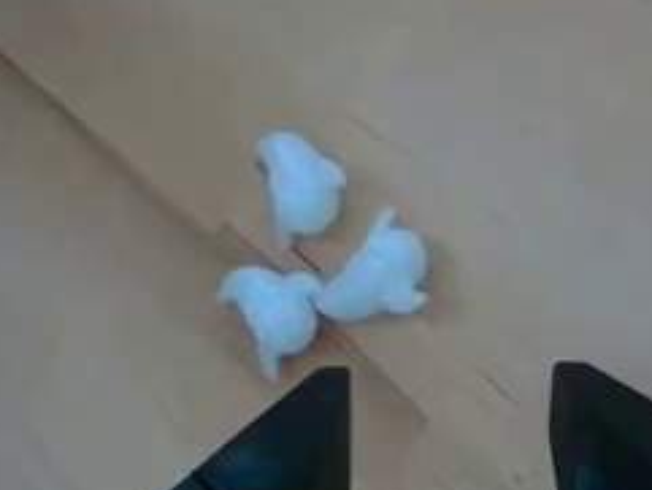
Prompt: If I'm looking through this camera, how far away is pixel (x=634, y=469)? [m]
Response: around 0.079 metres

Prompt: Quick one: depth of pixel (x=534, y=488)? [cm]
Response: around 16.5 centimetres

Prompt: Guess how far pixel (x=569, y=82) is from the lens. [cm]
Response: around 17.4 centimetres

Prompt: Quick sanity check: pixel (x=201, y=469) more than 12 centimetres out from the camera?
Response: nope

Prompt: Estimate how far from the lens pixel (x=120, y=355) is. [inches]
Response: around 9.0 inches

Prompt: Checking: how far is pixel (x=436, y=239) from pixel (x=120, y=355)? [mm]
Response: around 92 millimetres

